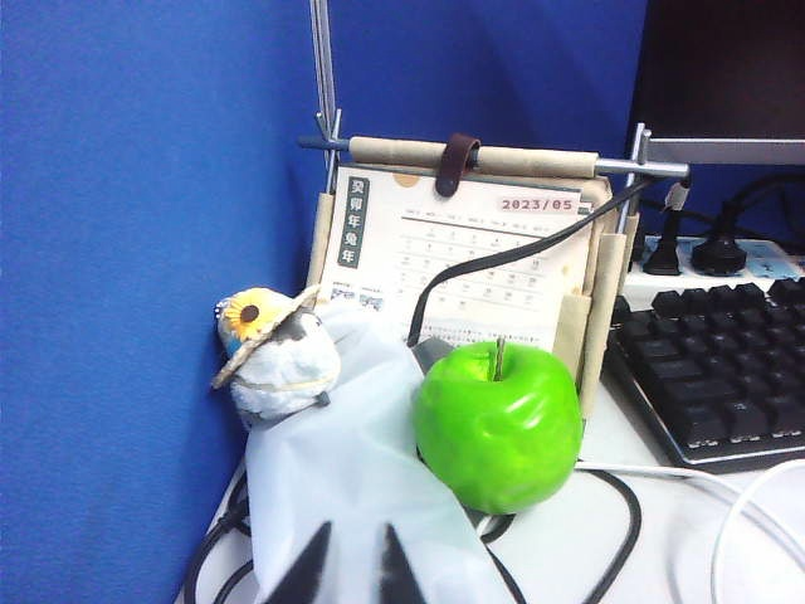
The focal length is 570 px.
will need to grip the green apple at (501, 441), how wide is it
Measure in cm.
Around 7.7 cm.
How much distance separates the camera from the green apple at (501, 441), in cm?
Around 24.5 cm.
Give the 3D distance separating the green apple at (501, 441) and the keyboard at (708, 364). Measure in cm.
Around 16.9 cm.
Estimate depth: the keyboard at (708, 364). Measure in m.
Around 0.340 m.
